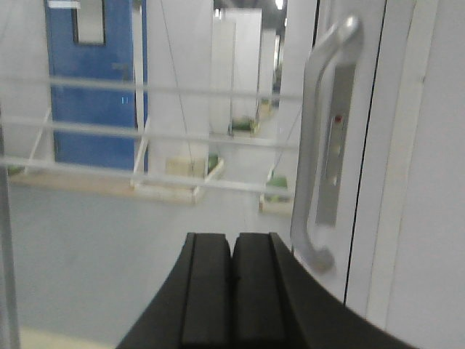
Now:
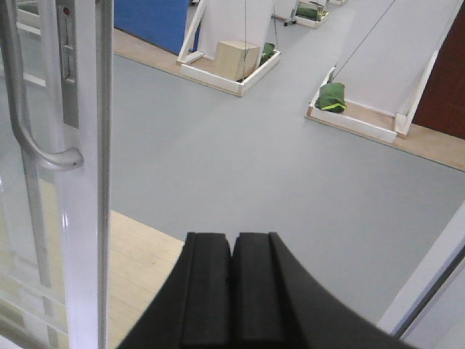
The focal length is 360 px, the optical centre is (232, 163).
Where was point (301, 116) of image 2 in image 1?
[255, 212]
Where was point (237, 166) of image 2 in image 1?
hidden
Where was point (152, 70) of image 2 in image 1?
[107, 197]
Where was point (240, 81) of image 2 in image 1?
[192, 191]
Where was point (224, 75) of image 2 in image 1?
[177, 188]
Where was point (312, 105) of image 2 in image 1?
[261, 200]
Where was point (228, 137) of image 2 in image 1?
hidden
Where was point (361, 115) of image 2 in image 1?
hidden
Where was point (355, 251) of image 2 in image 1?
hidden
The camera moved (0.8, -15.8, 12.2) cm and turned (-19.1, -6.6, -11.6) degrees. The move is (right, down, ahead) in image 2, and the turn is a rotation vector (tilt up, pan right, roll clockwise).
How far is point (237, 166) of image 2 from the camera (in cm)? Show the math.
In image 1: hidden, so can't triangulate
Depth ≈ 195.7 cm
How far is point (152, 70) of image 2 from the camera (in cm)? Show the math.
In image 1: (107, 197)
Lens distortion: small
Corrected for the turn = (107, 197) rotated by (19.1, 6.6, 11.6) degrees = (156, 55)
Parallax in y = 55 - 70 = -15 px
Pixels from centre = 55 - 163 = -108 px
Depth = (focal length * move down - pixels from centre * move ahead) / parallax = (360 * (-15.8) - (-108) * 12.2) / (-15) = (-5688 - (-1317.6)) / (-15) = -4370.4 / (-15) = 291.4 cm
